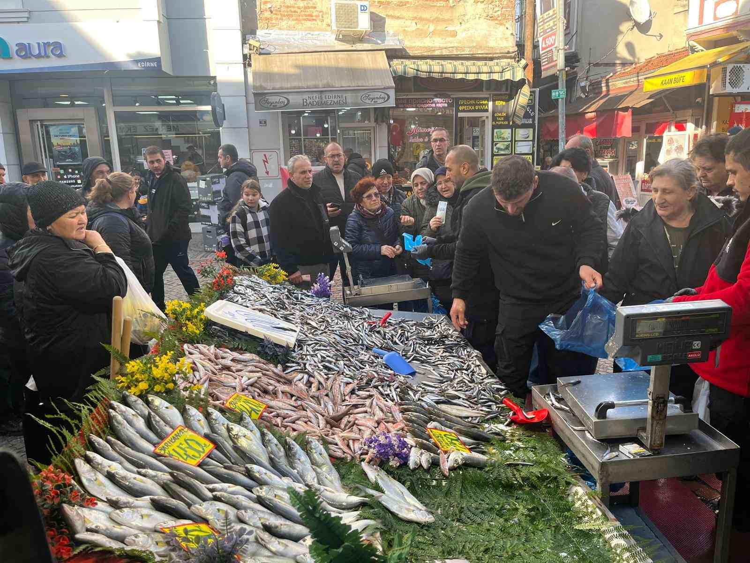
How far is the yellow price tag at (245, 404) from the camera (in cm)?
290.4
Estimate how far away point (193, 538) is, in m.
1.849
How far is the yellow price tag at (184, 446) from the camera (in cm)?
240.4
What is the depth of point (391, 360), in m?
3.805
